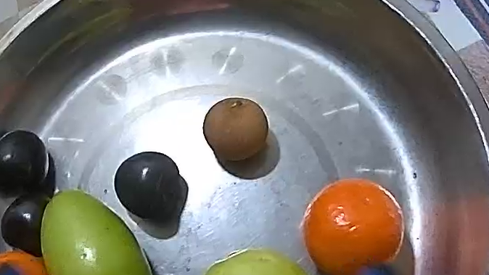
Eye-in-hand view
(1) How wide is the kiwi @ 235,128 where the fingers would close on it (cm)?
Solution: 2.5
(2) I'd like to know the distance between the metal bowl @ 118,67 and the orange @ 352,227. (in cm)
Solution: 13.0
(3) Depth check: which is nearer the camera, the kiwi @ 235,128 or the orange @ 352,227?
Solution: orange
